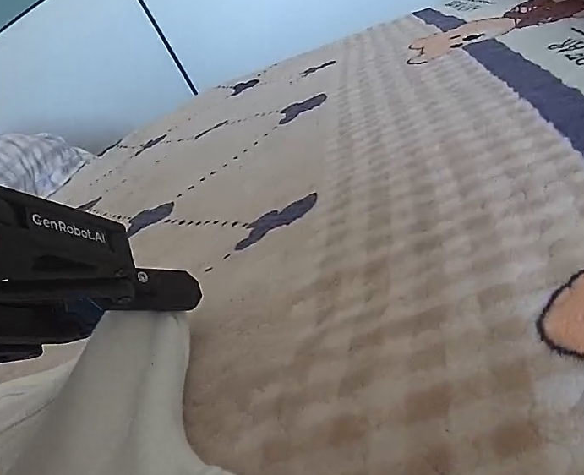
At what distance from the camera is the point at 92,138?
1758 millimetres

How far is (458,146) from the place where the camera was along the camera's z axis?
36.4 centimetres

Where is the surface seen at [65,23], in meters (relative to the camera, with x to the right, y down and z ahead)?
(-0.611, -0.624, 1.620)

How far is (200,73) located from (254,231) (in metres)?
1.33

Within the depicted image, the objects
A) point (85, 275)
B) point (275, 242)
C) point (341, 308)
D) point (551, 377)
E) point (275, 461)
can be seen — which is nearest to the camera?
point (551, 377)

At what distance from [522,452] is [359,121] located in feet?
1.37

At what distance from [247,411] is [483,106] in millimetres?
286

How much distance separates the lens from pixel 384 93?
1.913 ft

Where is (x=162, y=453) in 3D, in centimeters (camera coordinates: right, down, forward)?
(-3.8, 6.4, 17.6)

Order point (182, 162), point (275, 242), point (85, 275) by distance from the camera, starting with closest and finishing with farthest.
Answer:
point (85, 275) < point (275, 242) < point (182, 162)

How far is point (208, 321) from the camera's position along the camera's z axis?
12.01 inches

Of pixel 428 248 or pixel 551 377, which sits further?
pixel 428 248

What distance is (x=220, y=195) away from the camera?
0.54 m

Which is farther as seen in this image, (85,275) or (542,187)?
(542,187)

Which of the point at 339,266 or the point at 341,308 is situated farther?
the point at 339,266

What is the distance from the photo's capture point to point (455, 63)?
21.78 inches

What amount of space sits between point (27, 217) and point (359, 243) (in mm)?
166

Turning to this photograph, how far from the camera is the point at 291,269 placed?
0.32 m

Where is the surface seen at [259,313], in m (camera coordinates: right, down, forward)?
(-0.015, 0.035, 0.287)

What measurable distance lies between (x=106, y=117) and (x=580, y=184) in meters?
1.64

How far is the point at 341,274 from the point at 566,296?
0.12 meters

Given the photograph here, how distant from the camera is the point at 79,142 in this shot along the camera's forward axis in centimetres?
176.8

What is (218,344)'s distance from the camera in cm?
27.8
